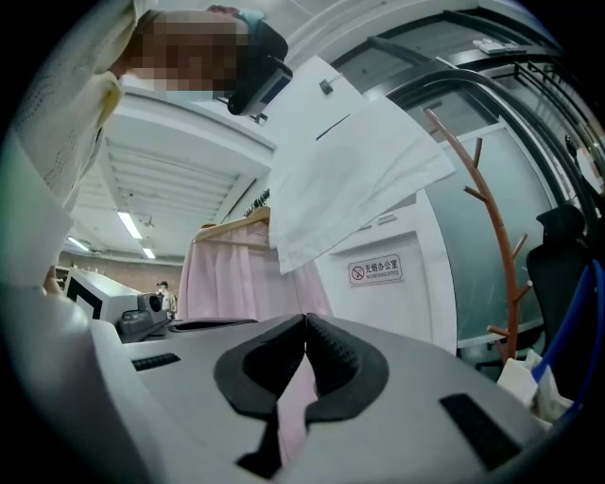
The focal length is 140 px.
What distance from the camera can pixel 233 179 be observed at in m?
1.806

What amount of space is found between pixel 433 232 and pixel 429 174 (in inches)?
16.68

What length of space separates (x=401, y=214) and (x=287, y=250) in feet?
1.608

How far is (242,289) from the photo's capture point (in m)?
0.370

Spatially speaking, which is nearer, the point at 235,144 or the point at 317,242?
the point at 317,242

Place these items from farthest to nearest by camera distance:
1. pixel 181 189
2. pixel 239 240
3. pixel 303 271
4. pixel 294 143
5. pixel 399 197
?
pixel 181 189 > pixel 294 143 > pixel 303 271 > pixel 239 240 > pixel 399 197

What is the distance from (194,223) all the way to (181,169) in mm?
1687

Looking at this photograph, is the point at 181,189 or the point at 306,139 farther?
the point at 181,189

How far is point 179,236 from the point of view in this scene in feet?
10.345

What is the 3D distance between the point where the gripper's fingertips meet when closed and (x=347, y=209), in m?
0.195

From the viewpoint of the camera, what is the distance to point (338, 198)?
26.2cm

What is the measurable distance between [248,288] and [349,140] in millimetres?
446

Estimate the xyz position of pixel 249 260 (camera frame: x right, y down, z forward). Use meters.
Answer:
(-0.172, 0.051, 0.412)

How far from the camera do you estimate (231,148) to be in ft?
3.532

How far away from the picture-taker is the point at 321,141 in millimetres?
310

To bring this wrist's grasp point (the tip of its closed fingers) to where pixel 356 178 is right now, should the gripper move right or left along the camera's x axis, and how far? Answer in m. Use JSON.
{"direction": "right", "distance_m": 0.098}

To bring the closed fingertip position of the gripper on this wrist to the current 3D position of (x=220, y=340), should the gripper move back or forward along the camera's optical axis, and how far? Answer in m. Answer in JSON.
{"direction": "back", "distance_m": 0.049}

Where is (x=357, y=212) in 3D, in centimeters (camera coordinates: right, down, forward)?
(8.6, -5.2, 22.7)

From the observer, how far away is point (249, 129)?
3.797ft

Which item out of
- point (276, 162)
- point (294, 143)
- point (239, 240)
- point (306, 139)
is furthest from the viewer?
point (276, 162)

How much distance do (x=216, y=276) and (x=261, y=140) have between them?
1562 millimetres

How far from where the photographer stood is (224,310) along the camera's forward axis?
0.319 metres

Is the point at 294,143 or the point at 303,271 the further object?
the point at 294,143

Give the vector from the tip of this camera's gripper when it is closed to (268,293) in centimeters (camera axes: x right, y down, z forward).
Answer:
(-11.0, 10.5, 32.2)

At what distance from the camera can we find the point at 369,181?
0.717 ft

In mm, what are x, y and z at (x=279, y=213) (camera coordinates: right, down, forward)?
(-78, -88, 406)

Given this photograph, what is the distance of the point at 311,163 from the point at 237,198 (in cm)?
192.3
